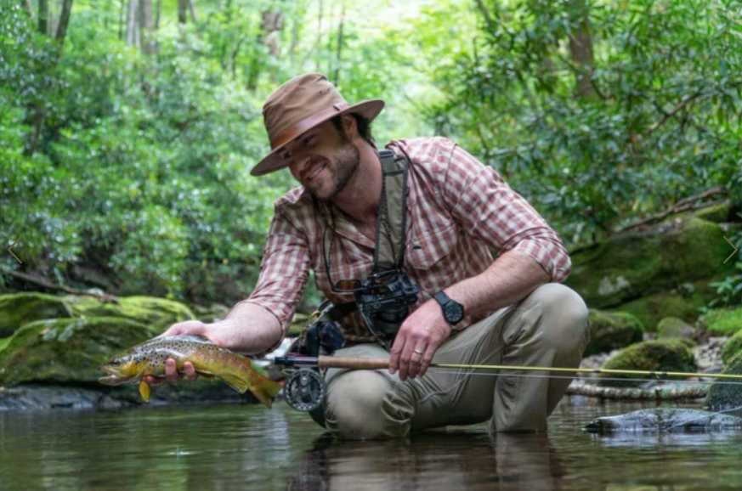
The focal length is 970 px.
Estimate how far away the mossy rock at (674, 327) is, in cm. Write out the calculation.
Opposite edges: (656, 328), (695, 328)
Actual size ≈ 37.1 cm
Size in the image = 695 - 656 = 39 px
Distance = focal length * actual size / size in the image = 970 * 37.1 / 39 = 922.7 cm
